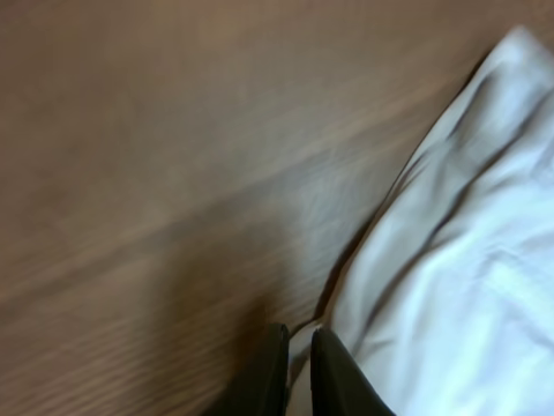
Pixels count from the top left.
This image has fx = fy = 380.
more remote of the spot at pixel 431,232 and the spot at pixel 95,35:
the spot at pixel 95,35
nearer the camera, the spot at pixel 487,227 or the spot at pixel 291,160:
the spot at pixel 487,227
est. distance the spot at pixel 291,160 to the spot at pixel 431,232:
8.4 cm
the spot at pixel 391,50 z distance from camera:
21.4 cm
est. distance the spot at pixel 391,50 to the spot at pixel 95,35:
16.7 cm
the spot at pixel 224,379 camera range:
20.1 cm
